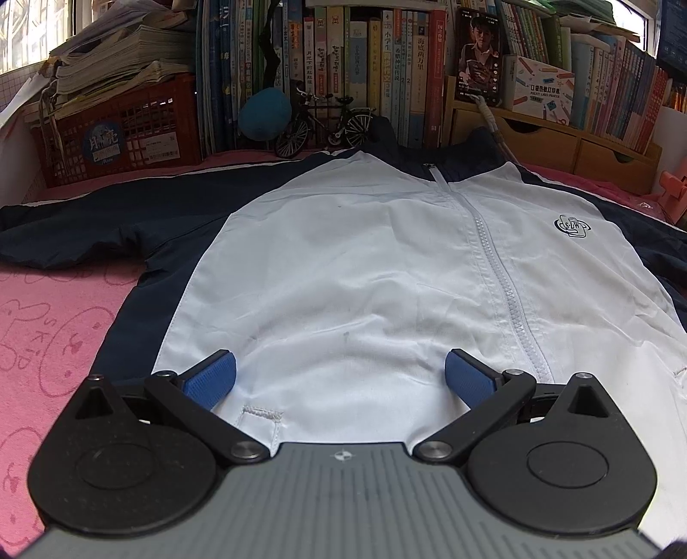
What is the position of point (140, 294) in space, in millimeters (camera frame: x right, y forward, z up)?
(-125, 169, -10)

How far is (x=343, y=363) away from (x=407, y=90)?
16.85 inches

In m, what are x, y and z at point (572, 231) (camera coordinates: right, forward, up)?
(0.206, 0.233, 0.041)

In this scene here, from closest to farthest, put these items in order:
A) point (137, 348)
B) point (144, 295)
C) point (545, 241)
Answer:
point (137, 348) < point (144, 295) < point (545, 241)

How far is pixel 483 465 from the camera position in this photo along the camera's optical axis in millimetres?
51

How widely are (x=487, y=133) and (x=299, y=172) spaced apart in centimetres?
24.9

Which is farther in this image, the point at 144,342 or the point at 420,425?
the point at 144,342

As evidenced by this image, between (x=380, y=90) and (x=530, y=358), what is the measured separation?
1.397 feet

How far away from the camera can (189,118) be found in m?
0.376

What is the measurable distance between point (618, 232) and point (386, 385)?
0.973ft

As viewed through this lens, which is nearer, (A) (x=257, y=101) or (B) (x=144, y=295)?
(B) (x=144, y=295)

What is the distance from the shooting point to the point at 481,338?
6.05 inches

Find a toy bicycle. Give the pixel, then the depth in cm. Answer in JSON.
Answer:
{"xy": [326, 125], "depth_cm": 42.0}

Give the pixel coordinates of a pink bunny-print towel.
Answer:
[52,327]

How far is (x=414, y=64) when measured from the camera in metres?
0.386

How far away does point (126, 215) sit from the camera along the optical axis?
0.837ft

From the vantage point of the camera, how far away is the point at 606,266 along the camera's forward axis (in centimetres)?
19.4

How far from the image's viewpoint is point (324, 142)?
1.386 ft

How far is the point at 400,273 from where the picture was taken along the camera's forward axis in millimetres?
193
